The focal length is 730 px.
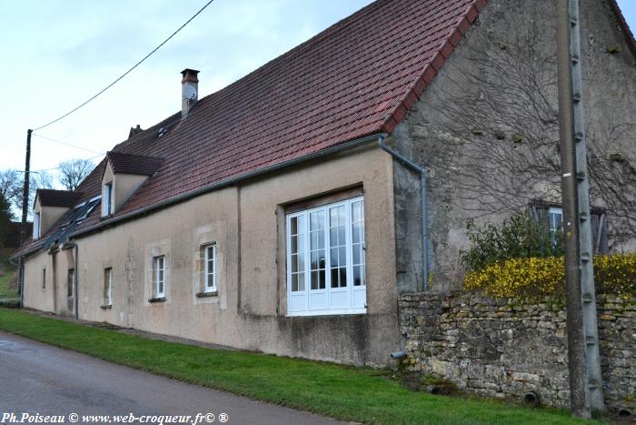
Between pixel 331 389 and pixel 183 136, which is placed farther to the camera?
pixel 183 136

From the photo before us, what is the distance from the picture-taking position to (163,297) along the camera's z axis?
19.4 metres

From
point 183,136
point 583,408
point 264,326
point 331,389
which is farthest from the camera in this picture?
point 183,136

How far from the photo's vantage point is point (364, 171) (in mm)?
12852

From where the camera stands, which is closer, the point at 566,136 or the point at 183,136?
the point at 566,136

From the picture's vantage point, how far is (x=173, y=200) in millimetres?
18547

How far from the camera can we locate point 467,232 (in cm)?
1318

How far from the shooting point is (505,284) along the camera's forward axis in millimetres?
10109

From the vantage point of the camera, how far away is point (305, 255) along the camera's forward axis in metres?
14.2

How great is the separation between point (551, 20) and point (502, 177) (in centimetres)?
388

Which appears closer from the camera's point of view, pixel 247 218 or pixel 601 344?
pixel 601 344

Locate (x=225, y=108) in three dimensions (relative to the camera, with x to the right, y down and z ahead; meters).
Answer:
(-2.79, -3.13, 21.95)

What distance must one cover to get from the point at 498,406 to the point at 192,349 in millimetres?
7446

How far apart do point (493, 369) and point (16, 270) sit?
47.0 metres

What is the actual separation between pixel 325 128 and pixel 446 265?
3637mm

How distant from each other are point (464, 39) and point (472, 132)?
1.79 metres

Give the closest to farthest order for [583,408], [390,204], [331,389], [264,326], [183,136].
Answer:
[583,408] → [331,389] → [390,204] → [264,326] → [183,136]

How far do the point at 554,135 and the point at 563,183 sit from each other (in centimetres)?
629

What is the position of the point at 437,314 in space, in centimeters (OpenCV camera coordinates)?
(184, 157, 1117)

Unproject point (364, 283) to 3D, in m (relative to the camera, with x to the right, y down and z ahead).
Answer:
(0.83, 1.25, 12.84)

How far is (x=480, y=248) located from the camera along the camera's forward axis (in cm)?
1219

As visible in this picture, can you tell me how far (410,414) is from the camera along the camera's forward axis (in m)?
8.38

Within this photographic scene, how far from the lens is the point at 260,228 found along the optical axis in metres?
15.3
